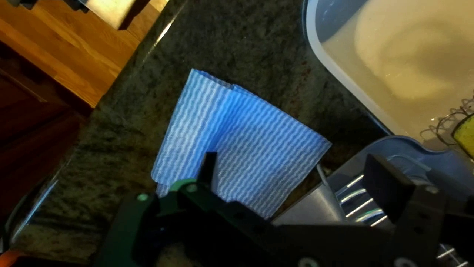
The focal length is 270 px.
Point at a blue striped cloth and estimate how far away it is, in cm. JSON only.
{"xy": [226, 122], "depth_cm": 29.0}
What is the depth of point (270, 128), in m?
0.308
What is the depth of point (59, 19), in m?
1.214
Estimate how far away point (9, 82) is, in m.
1.115
